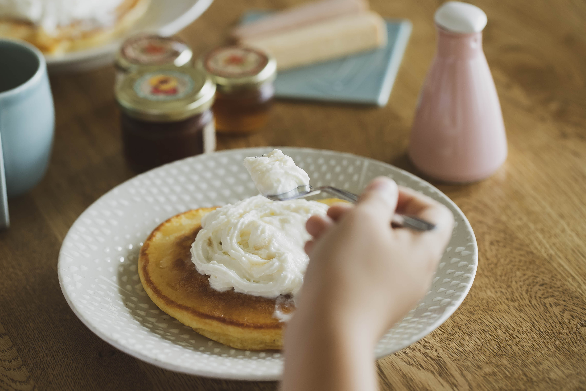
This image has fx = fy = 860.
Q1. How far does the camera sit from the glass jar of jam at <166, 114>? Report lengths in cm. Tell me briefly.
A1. Somewhere near 56.9 centimeters.

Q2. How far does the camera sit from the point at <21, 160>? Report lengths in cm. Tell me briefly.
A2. Somewhere near 55.3 centimeters.

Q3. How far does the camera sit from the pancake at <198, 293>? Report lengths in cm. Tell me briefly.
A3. Somewhere near 47.1 centimeters.

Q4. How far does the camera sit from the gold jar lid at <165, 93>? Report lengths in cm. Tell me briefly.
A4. Somewhere near 58.2 centimeters.

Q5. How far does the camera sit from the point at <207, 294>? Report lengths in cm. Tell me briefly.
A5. Somewhere near 47.0 centimeters.

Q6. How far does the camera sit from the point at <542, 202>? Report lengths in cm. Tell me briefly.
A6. Somewhere near 57.8 centimeters.

